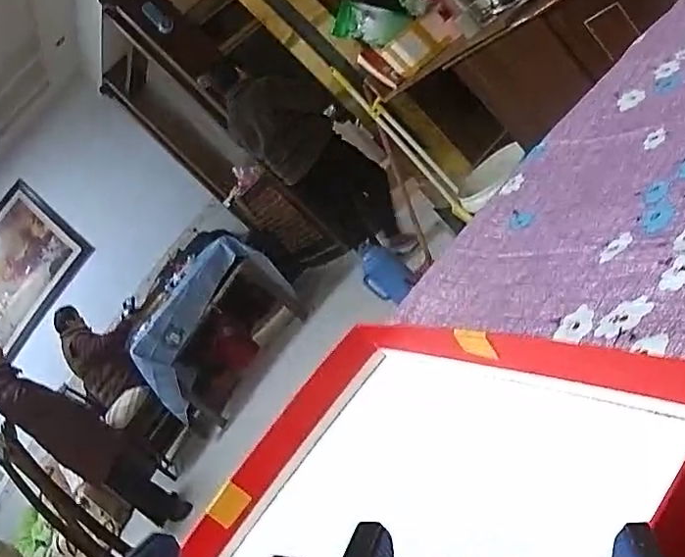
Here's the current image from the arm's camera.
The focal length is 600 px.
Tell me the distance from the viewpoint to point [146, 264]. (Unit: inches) About 195 in
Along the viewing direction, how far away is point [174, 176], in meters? About 5.07 m
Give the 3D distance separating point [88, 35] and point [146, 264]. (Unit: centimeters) About 196 cm
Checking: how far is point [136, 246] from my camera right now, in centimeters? About 493 cm
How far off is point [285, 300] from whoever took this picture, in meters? About 3.85 m
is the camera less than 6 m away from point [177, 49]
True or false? True
